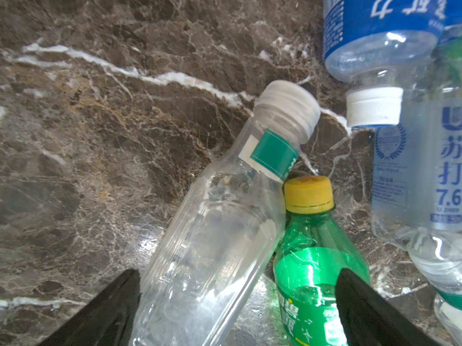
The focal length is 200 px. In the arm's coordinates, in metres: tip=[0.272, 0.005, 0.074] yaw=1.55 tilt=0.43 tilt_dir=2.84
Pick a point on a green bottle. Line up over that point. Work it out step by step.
Green bottle: pixel (315, 251)
Where the gripper would land: (224, 230)
Gap right in the image: about 0.057 m
Gap up in the image: about -0.003 m
Image right, in the arm's axes = (cos(yaw), sin(yaw)) = (cos(1.55), sin(1.55)) = (0.021, 1.000)
Image up, in the arm's axes = (-sin(yaw), cos(yaw)) = (-1.000, 0.021)
Move = gap right * image right + gap up * image up = 0.057 * (0.021, 1.000) + (-0.003) * (-1.000, 0.021) = (0.004, 0.057) m
Goal = tip + move = (0.272, 0.005) + (0.004, 0.057) = (0.276, 0.062) m
Distance to move = sqrt(0.004^2 + 0.057^2) = 0.057 m
Lined up before the move (within 0.02 m)? 0.057 >= 0.02, so no
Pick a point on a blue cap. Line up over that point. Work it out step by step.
Blue cap: pixel (460, 2)
Where the gripper would land: (224, 230)
Gap right in the image: about 0.147 m
Gap up in the image: about 0.147 m
Image right, in the arm's axes = (cos(yaw), sin(yaw)) = (cos(1.55), sin(1.55)) = (0.021, 1.000)
Image up, in the arm's axes = (-sin(yaw), cos(yaw)) = (-1.000, 0.021)
Move = gap right * image right + gap up * image up = 0.147 * (0.021, 1.000) + 0.147 * (-1.000, 0.021) = (-0.144, 0.150) m
Goal = tip + move = (0.272, 0.005) + (-0.144, 0.150) = (0.128, 0.155) m
Distance to move = sqrt((-0.144)^2 + 0.150^2) = 0.208 m
Lined up before the move (within 0.02 m)? 0.208 >= 0.02, so no
